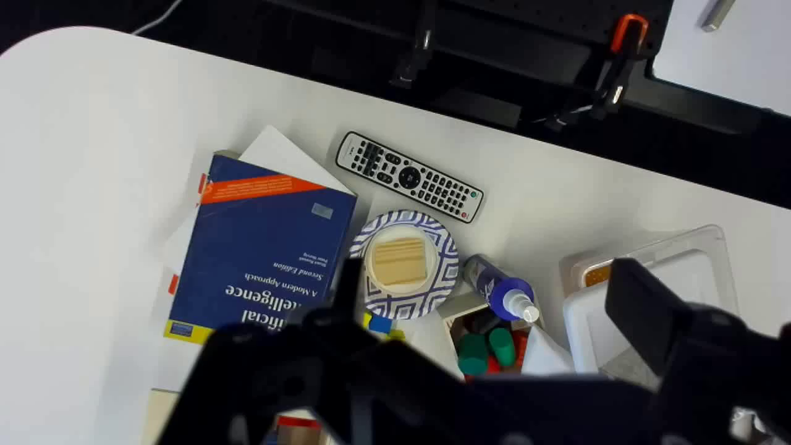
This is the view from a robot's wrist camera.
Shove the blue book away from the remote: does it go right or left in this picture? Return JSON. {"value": "left"}
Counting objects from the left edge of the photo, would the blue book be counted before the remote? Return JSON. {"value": "yes"}
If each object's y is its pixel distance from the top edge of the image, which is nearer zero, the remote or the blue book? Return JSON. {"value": "the remote"}
